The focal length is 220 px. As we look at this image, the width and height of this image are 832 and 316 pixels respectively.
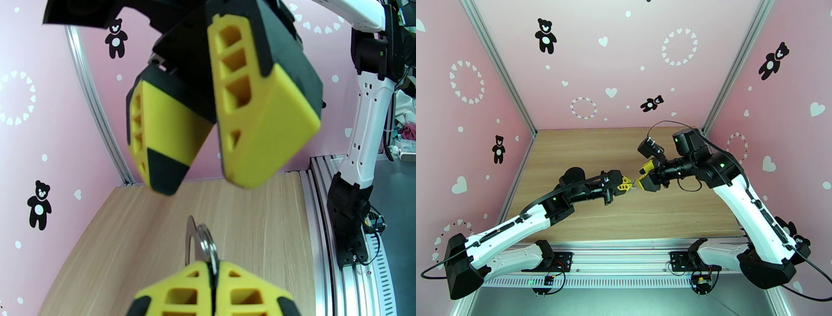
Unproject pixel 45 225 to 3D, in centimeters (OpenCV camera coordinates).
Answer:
(-51.7, 19.2, 48.7)

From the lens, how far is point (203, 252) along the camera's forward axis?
0.312 ft

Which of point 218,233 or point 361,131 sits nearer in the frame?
point 361,131

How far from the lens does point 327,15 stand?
1.413ft

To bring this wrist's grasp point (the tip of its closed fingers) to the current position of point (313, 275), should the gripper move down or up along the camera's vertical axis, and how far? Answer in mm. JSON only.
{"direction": "down", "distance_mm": 170}

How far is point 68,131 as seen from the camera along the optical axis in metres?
0.634

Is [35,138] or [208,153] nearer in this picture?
[35,138]

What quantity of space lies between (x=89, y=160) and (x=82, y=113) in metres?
0.185

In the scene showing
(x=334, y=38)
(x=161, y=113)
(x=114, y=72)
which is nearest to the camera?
(x=161, y=113)

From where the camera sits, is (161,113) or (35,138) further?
(35,138)

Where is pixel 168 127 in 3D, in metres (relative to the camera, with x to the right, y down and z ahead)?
(-0.025, -0.019, 0.119)

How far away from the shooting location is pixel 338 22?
0.432 metres

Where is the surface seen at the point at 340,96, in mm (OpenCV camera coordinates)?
(385, -201, 554)

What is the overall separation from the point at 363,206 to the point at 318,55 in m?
0.426

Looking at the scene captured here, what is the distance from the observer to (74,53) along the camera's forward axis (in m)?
0.630

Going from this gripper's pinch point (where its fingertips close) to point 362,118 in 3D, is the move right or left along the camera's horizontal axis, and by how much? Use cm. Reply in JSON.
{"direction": "right", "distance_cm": 24.0}

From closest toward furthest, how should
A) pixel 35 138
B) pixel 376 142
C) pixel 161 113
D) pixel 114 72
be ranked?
pixel 161 113 < pixel 376 142 < pixel 35 138 < pixel 114 72

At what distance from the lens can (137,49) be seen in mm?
616

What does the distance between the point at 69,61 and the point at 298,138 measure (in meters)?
0.896

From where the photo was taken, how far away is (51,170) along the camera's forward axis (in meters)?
0.552

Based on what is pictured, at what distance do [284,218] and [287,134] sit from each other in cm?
47.8

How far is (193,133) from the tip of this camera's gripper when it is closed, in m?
0.079

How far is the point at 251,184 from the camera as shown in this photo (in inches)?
2.79

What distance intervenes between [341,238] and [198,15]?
0.468 metres

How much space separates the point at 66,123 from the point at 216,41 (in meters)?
0.768

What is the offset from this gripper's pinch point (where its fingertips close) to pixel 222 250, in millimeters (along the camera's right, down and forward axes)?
(18, 150, 375)

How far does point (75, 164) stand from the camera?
65.9 centimetres
